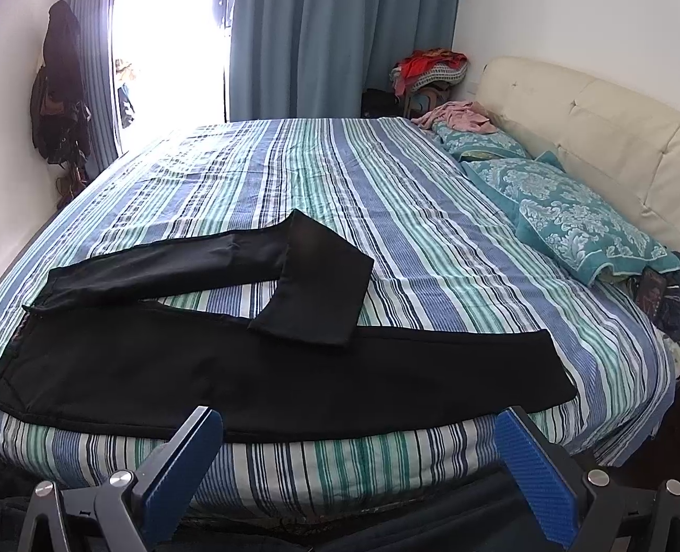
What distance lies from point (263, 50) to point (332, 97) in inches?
26.41

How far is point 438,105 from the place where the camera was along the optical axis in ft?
7.063

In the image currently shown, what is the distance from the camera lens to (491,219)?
0.767 meters

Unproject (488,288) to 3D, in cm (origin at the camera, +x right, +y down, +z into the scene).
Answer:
(26.3, 1.6, 52.8)

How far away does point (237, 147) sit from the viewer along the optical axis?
3.903ft

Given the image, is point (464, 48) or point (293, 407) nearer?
point (293, 407)

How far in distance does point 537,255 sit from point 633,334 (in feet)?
0.953

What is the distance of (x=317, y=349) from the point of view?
15.54 inches

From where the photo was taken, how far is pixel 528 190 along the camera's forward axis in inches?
29.01

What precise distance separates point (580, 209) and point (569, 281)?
0.686 ft

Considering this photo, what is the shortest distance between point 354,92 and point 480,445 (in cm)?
239.8

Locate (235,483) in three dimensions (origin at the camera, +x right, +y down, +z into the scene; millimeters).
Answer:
(-108, 203, 261)

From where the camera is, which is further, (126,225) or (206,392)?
(126,225)

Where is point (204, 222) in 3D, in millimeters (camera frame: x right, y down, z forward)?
(-302, -125, 672)

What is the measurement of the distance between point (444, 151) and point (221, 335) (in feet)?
3.647

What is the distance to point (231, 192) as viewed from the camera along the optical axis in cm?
81.5

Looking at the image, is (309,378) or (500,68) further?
(500,68)

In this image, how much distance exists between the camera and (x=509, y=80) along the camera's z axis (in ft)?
3.933

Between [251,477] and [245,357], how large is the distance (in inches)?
5.84

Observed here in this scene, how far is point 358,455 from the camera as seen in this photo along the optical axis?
293 millimetres

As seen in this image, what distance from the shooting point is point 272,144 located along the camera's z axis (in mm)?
1223

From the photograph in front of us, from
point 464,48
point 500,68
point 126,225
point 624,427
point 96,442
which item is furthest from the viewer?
point 464,48

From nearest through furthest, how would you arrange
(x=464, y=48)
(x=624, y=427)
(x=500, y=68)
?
(x=624, y=427) → (x=500, y=68) → (x=464, y=48)
